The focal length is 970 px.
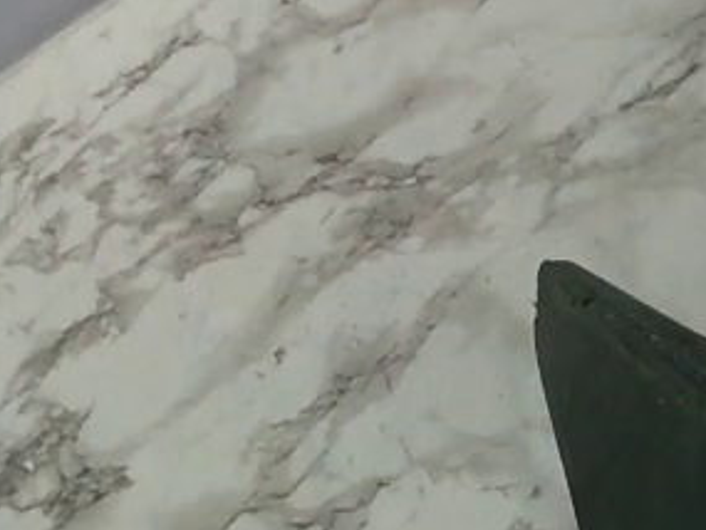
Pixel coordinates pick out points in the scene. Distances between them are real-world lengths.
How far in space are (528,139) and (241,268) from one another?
15.7cm

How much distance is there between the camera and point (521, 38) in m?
0.397

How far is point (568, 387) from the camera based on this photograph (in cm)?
13.5

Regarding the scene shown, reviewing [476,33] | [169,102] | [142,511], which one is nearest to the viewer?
[476,33]

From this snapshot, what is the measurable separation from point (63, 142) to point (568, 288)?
53.8 cm

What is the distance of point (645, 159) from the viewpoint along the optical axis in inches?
13.53

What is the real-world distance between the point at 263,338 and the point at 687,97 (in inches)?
8.10

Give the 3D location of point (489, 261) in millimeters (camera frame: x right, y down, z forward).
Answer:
(51, -2, 373)

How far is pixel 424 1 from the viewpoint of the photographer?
439mm

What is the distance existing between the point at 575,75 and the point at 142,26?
0.327 m

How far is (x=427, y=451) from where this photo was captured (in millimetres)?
365

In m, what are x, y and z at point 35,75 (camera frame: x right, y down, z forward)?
(-0.230, -0.137, 0.680)

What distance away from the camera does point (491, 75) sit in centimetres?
40.0

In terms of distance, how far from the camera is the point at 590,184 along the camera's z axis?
13.96 inches

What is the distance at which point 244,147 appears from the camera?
19.41 inches

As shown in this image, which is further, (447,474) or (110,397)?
(110,397)

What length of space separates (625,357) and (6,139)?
2.088 ft

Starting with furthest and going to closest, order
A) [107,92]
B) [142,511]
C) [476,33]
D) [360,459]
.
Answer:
[107,92], [142,511], [476,33], [360,459]

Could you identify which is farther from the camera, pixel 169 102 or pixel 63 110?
pixel 63 110

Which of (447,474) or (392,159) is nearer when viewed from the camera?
(447,474)

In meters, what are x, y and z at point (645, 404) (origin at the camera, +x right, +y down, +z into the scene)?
(0.031, 0.015, 0.107)

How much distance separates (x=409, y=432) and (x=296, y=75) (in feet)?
0.655

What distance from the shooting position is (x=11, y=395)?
1.834 ft
